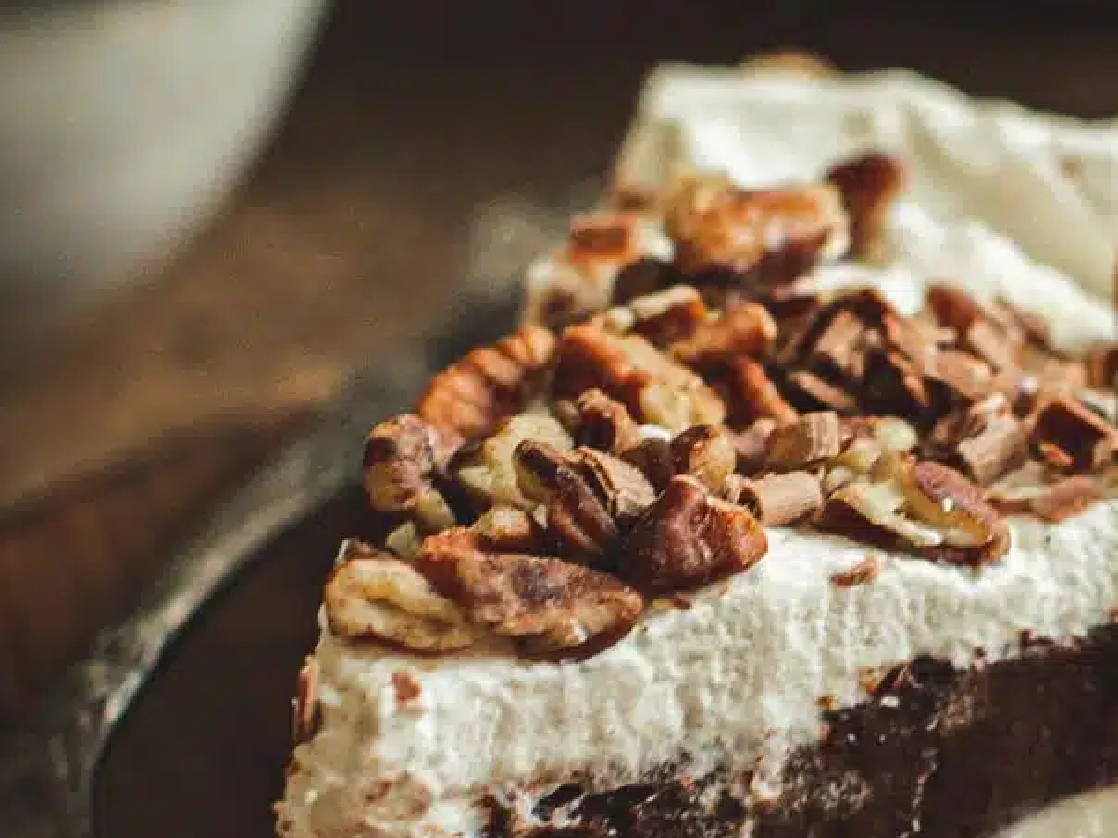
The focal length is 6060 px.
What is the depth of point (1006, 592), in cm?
44.2
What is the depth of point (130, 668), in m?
0.469
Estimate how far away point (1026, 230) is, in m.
0.484
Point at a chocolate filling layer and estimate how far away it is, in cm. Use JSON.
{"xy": [959, 777], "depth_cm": 44.9}
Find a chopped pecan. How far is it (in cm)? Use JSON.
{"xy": [530, 594], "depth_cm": 42.7}
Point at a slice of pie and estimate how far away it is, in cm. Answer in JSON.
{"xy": [976, 622], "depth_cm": 44.2}
